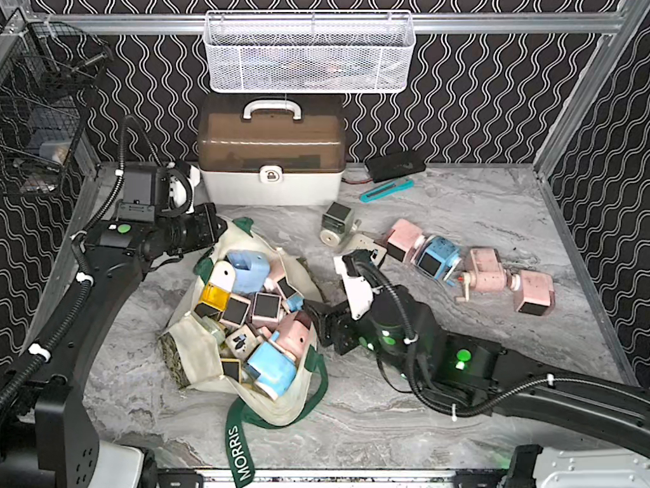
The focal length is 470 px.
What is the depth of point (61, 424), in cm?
40.9
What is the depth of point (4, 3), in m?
0.899
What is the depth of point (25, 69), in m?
0.989
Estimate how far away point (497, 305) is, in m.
0.977
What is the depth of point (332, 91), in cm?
93.6
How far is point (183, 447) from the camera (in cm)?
81.1
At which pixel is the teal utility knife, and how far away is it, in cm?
(381, 190), 116.1 cm
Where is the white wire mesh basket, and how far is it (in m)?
(329, 49), 0.612 m
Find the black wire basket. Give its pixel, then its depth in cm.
(18, 131), 95.3 cm
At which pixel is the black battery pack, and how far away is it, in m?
(388, 167), 1.201 m
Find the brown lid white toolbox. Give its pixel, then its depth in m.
(252, 150), 1.094 m
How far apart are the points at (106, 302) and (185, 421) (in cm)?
42.5
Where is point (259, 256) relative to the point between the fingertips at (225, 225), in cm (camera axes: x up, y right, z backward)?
-6.0, 5.5, -7.4
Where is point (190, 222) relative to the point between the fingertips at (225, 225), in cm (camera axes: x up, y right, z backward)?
0.7, -3.9, 11.0
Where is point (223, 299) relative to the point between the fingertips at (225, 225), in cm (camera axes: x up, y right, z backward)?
-12.9, -0.2, 0.6
